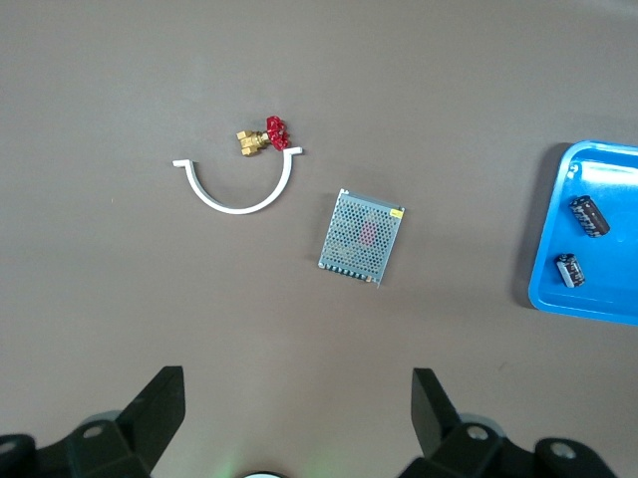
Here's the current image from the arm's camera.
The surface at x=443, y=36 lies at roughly 22.2 inches from the camera.
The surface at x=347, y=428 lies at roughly 26.7 inches from the camera.
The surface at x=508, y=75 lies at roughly 22.4 inches from the camera.
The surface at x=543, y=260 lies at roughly 22.8 inches from the camera.
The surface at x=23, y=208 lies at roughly 24.9 inches from the camera.
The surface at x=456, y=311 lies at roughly 25.0 inches from the camera.
